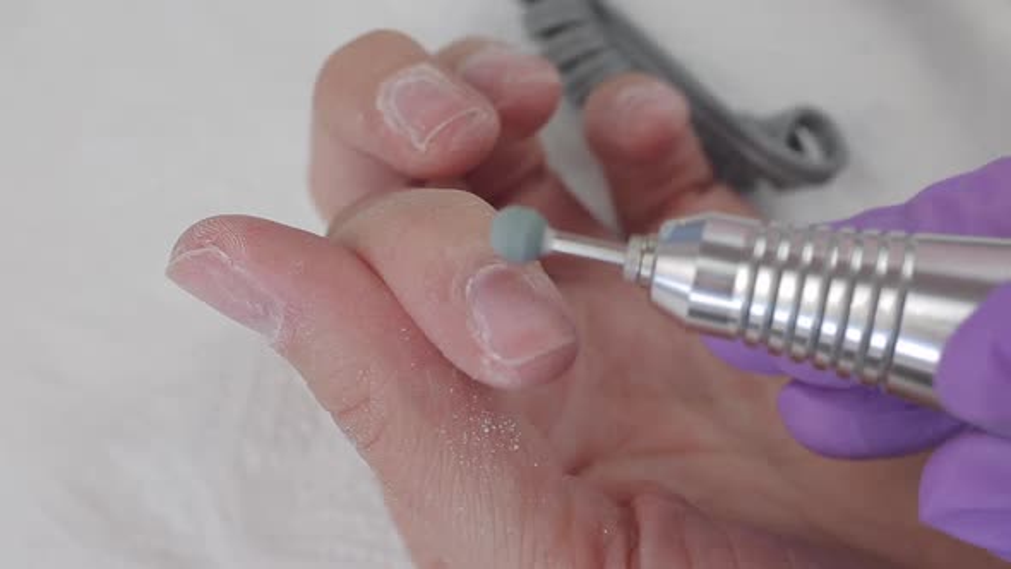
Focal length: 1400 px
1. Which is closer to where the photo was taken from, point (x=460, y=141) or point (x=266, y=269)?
Point (x=266, y=269)
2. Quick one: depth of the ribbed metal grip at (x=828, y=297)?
Approximately 191 mm
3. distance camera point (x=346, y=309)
Approximately 236 mm
